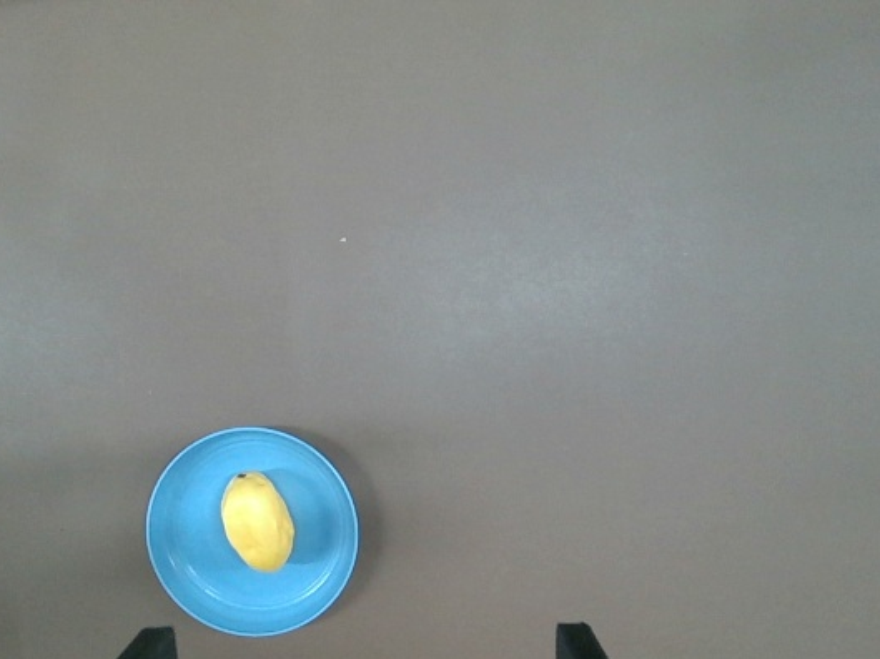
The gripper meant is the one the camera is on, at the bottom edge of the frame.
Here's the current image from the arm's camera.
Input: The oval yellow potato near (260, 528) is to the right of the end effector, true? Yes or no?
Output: no
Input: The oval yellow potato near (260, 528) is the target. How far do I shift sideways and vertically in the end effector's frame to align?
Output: 0.112 meters to the left and 0.091 meters down
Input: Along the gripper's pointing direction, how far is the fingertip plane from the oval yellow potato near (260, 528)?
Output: 0.374 meters
